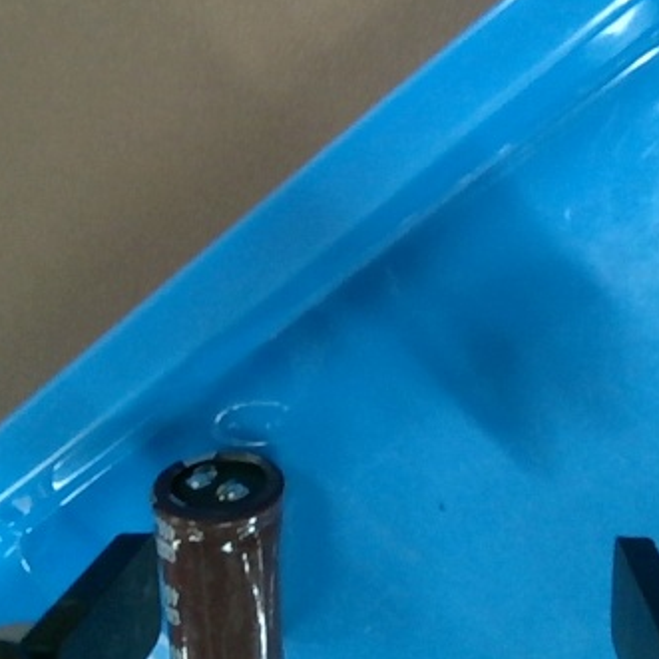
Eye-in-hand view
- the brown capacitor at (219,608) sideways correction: 3.7 cm left
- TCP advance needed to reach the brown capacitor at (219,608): 0.6 cm
